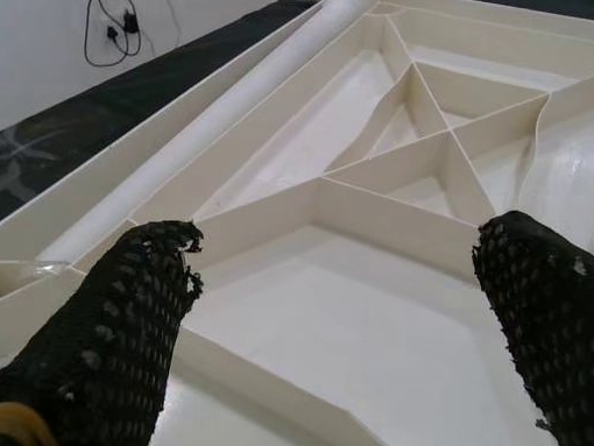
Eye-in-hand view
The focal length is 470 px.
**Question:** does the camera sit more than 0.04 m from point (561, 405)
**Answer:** yep

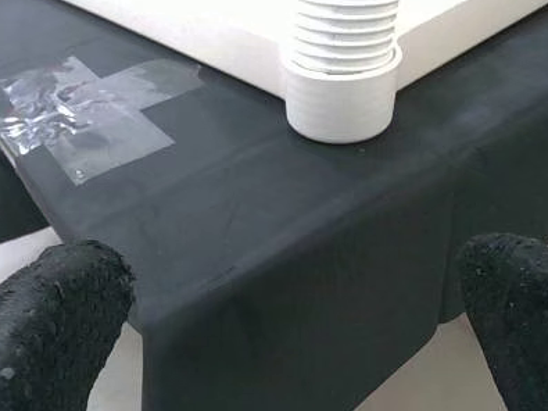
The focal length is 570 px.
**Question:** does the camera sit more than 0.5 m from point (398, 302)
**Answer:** nope

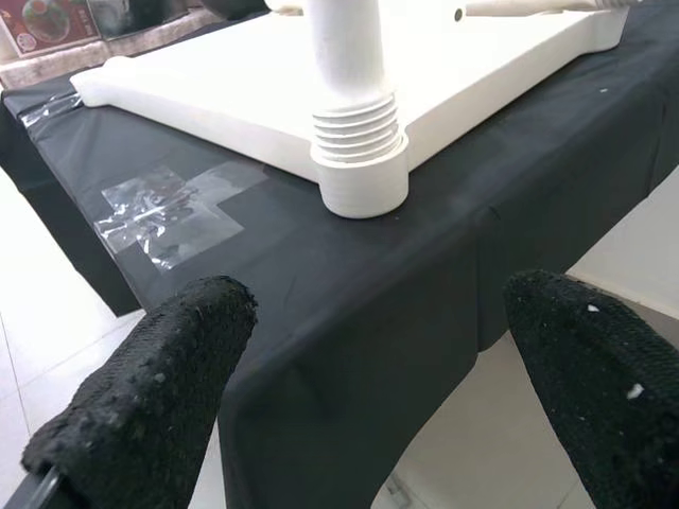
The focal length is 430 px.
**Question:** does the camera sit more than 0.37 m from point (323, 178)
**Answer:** nope

